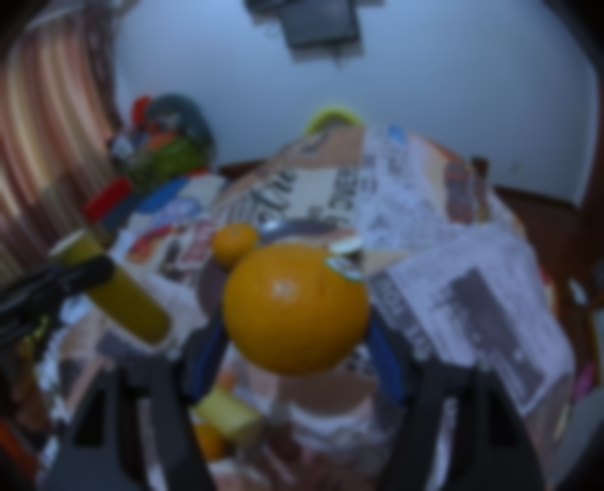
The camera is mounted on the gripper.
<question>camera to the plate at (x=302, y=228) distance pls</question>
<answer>I'd say 0.321m.</answer>
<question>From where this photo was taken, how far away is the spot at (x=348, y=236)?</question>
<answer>It's 0.267m away.</answer>
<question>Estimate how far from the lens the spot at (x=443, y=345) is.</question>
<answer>Close to 0.166m.</answer>
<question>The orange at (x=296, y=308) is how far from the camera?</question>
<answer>It's roughly 0.079m from the lens.</answer>
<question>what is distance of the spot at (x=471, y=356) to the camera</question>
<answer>The camera is 0.153m from the spot at (x=471, y=356).</answer>
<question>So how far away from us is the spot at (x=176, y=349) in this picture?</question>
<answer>0.073m, roughly.</answer>
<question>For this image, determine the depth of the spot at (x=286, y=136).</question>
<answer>I'd estimate 1.391m.</answer>
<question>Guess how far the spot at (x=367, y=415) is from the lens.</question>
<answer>Approximately 0.139m.</answer>
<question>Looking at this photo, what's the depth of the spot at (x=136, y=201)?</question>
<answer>0.944m from the camera.</answer>
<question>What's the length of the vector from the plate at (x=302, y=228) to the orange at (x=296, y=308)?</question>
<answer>Estimated: 0.248m.</answer>
